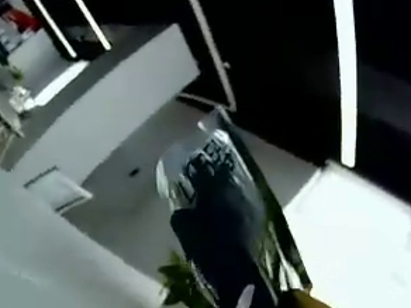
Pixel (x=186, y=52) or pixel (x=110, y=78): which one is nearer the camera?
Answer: pixel (x=110, y=78)
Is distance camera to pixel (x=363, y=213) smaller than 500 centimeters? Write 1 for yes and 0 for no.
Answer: 1
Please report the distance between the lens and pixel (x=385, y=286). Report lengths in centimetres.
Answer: 201 centimeters
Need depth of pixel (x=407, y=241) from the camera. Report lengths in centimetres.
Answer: 219 centimeters
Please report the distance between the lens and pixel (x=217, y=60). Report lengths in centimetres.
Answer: 288 centimeters
